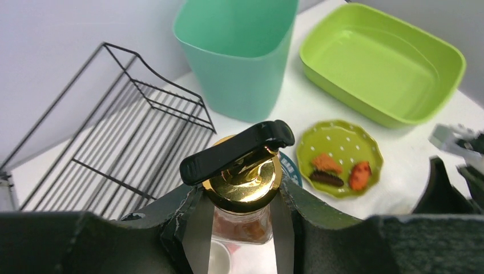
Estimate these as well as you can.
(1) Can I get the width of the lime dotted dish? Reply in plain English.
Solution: Side to side, the width of the lime dotted dish is about 190 millimeters.
